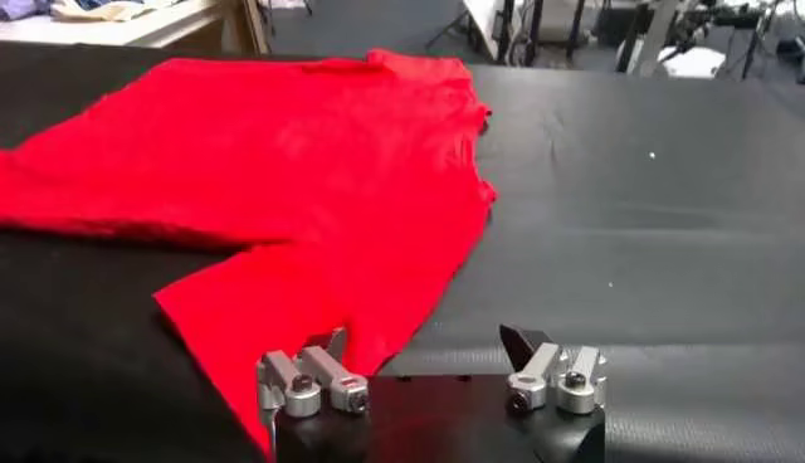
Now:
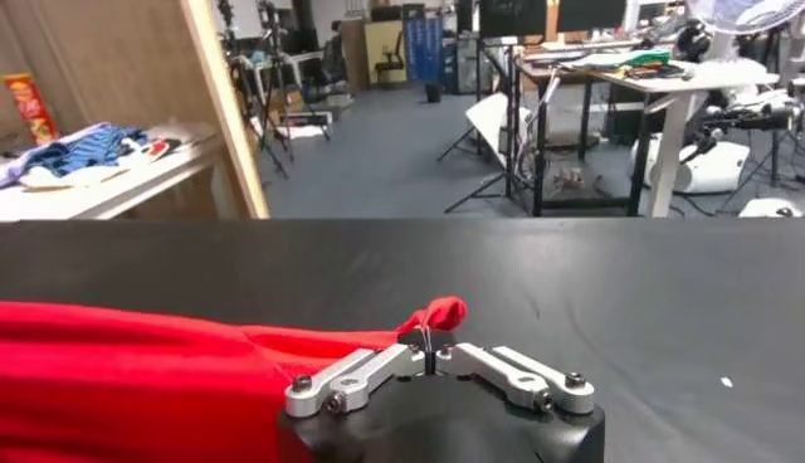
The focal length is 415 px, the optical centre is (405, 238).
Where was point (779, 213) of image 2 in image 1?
hidden
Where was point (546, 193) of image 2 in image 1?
hidden
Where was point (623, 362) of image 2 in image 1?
[600, 145]
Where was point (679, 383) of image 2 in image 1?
[633, 154]
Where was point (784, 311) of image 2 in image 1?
[706, 125]
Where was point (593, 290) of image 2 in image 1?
[584, 109]
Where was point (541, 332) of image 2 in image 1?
[548, 129]
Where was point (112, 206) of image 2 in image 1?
[146, 44]
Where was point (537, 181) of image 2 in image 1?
hidden
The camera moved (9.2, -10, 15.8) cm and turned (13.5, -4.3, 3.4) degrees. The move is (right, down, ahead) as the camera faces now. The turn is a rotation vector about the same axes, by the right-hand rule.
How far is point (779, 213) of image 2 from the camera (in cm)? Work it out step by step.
Match in image 1: hidden, so can't triangulate
Depth by eye ≈ 149.0 cm
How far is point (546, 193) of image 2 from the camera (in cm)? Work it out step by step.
Match in image 1: hidden, so can't triangulate
Depth by eye ≈ 251.2 cm
